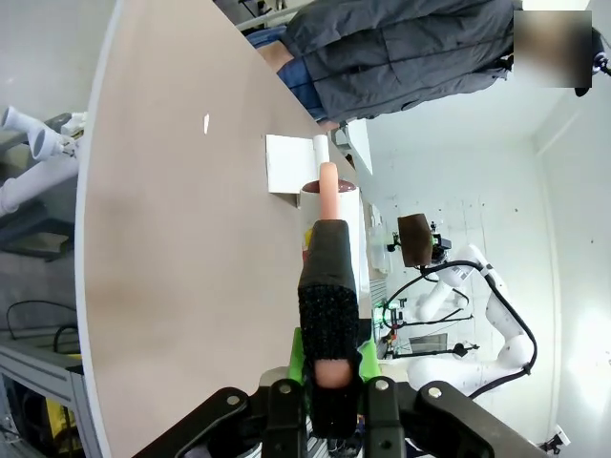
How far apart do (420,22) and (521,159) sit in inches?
137.76

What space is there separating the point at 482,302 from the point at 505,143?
185.7 centimetres

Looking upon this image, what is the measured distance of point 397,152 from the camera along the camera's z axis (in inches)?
156.08

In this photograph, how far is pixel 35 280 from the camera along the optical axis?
0.829 meters

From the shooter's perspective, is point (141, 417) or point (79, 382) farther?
point (79, 382)

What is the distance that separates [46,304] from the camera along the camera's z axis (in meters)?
0.846

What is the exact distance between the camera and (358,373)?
0.112m

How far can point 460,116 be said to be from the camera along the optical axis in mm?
3078

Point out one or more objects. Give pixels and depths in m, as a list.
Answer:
- black-and-pink stick [326,268]: 0.119 m

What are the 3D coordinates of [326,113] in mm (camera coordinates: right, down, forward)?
(60, -349, 959)

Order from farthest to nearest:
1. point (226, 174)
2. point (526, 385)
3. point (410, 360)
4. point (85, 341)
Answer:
point (526, 385), point (410, 360), point (226, 174), point (85, 341)

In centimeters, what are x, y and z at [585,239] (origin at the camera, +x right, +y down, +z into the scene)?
(257.3, 4.5, 244.6)

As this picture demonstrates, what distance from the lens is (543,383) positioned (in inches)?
122.10

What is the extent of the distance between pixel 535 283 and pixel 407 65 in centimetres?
352.2

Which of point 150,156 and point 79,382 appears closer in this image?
point 150,156

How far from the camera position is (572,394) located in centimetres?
259.4

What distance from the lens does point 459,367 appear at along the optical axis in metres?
0.999

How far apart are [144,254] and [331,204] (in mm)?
198
